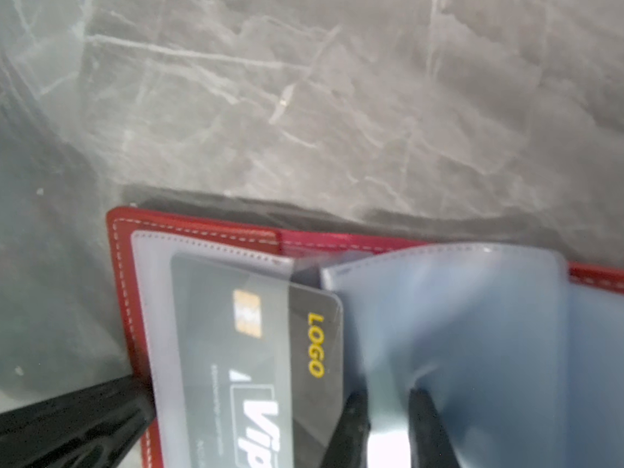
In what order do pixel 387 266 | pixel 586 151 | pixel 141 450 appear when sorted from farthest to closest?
pixel 141 450
pixel 387 266
pixel 586 151

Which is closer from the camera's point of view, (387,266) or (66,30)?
(387,266)

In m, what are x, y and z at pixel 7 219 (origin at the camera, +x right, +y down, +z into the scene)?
(-0.104, -0.006, 0.154)

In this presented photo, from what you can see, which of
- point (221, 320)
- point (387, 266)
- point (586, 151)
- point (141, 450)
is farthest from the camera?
point (141, 450)

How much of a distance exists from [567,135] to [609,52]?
17 mm

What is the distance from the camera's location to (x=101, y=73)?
11.8 centimetres

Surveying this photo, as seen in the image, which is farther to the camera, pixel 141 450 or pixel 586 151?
pixel 141 450

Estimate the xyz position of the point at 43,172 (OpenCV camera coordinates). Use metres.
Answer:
(-0.085, -0.020, 0.139)

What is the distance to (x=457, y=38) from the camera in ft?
0.233

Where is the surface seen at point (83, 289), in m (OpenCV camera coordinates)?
(-0.076, 0.016, 0.146)

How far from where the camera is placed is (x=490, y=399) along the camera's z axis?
0.082 metres

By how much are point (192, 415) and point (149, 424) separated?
0.71 inches

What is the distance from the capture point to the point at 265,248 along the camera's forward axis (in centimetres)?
10.3

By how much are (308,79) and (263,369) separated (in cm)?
7.3

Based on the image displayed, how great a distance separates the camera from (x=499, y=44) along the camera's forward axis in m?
0.068

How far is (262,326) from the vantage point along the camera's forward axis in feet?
0.343

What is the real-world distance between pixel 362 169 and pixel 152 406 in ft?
0.340

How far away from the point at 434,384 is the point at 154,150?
0.321 ft

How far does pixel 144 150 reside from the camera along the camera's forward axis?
11.8cm

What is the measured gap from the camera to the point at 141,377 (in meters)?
0.139

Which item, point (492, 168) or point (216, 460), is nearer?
point (492, 168)

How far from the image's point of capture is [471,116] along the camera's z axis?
0.074m

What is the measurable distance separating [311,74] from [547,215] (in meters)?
0.063
